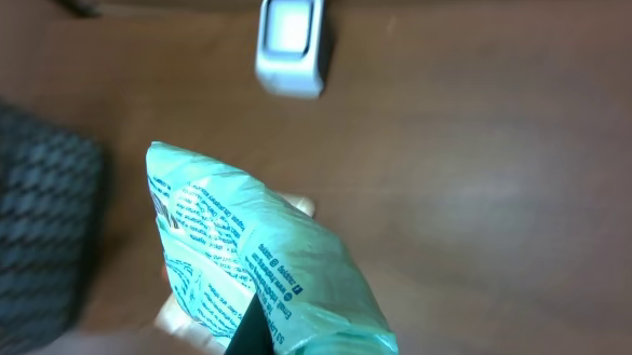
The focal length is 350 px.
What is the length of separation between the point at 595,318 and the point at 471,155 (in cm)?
20.7

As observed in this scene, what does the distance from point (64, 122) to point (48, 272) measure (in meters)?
0.34

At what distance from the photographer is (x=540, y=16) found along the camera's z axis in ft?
1.43

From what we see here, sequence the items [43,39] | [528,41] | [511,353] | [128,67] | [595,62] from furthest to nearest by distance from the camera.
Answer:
1. [43,39]
2. [128,67]
3. [528,41]
4. [595,62]
5. [511,353]

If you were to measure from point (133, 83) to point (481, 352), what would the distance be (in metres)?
0.71

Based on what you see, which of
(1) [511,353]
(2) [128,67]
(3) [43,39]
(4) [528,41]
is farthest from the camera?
(3) [43,39]

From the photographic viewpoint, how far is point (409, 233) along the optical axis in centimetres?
43.2

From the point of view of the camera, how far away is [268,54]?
47.3cm

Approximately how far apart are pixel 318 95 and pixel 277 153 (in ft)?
0.34

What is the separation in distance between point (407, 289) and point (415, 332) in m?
0.05

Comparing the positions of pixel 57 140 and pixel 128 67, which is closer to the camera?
pixel 57 140

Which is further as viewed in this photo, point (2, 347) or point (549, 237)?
point (2, 347)

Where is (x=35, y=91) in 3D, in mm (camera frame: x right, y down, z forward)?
(-631, -194, 769)

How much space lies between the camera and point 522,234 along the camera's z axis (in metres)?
0.39

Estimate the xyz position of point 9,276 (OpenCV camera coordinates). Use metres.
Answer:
(-0.419, 0.136, 0.463)

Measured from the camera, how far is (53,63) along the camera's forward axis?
0.77 metres

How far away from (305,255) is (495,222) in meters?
0.38

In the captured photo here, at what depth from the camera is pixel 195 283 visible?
0.361ft

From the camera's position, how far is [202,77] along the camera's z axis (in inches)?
23.82

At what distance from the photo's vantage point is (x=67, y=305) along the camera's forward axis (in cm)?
54.8

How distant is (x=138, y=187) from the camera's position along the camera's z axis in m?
0.60

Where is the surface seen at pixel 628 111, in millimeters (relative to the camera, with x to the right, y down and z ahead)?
(337, -71, 384)

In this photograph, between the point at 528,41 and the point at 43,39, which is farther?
the point at 43,39
